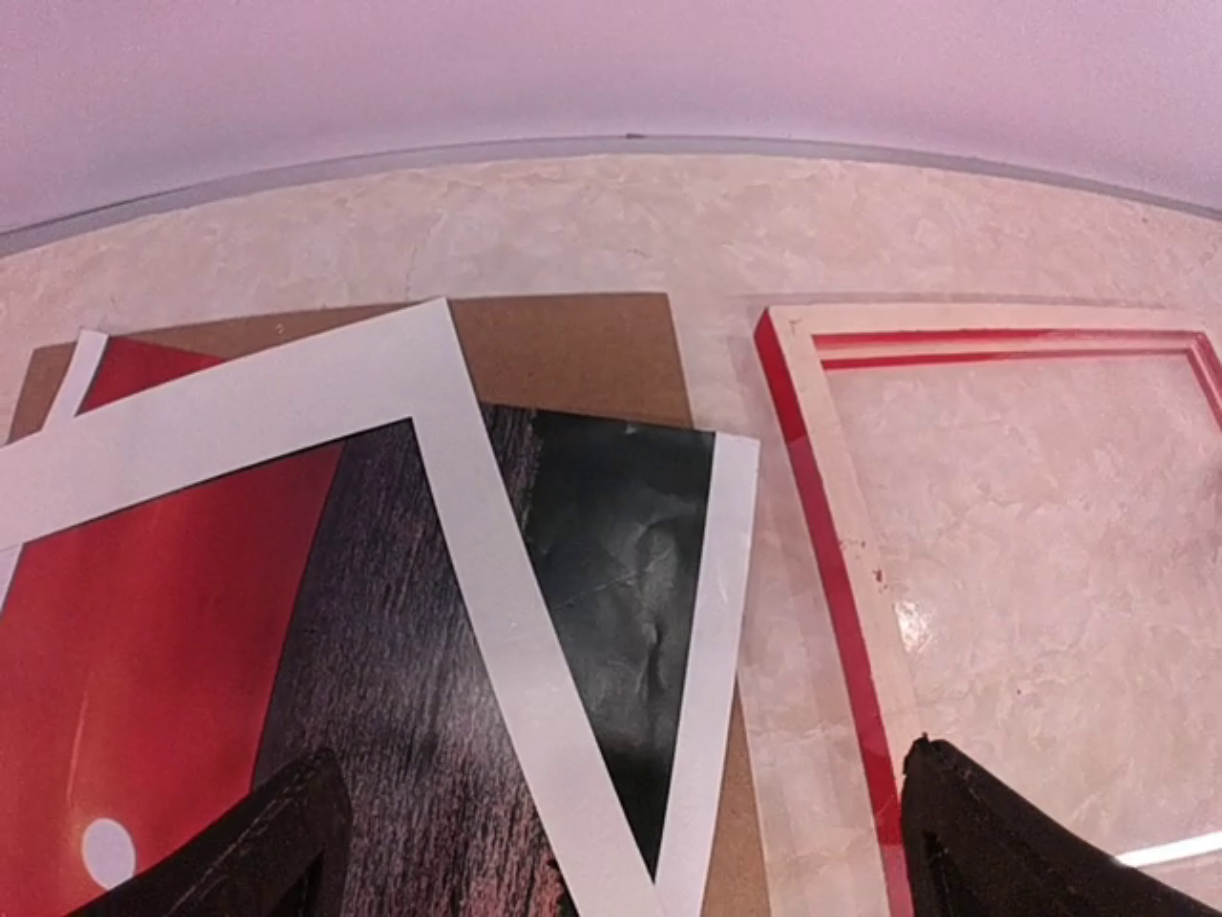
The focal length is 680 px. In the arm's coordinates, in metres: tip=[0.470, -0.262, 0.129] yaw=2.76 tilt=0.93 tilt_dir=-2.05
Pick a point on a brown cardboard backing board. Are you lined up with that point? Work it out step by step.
Brown cardboard backing board: at (600, 352)
Spot straight below the gripper: (573, 787)
Error right in the picture: about 0.010 m
Error up in the picture: about 0.160 m
Picture right, in the arm's axes = (cos(yaw), sin(yaw)) = (cos(2.76), sin(2.76)) = (-0.928, 0.372)
Picture up, in the arm's axes = (-sin(yaw), cos(yaw)) = (-0.372, -0.928)
Move = error right * picture right + error up * picture up = 0.010 * (-0.928, 0.372) + 0.160 * (-0.372, -0.928) = (-0.069, -0.145) m
New position = tip + move = (0.470, -0.262) + (-0.069, -0.145) = (0.401, -0.407) m
Length of the move = sqrt((-0.069)^2 + (-0.145)^2) = 0.161 m
Lined up (within 0.02 m)? 0.161 >= 0.02, so no
